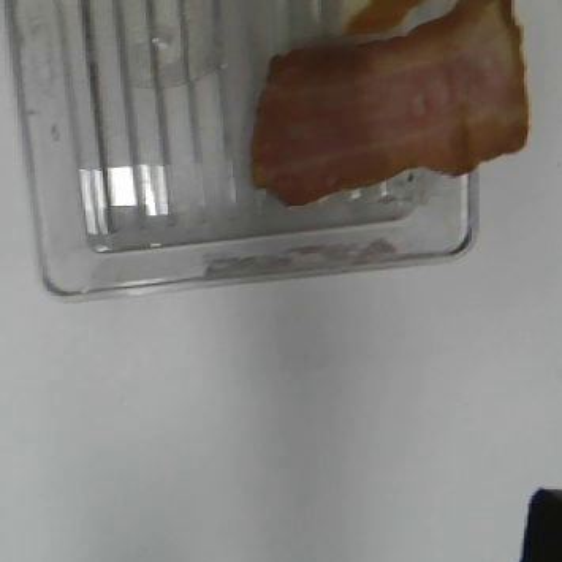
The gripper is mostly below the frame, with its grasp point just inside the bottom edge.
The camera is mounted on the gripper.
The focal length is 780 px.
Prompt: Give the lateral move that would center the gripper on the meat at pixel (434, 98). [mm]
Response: 74 right

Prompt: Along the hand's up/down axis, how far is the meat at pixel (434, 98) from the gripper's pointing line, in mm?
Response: 57 up

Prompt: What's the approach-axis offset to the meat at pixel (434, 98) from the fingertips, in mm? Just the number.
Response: 161

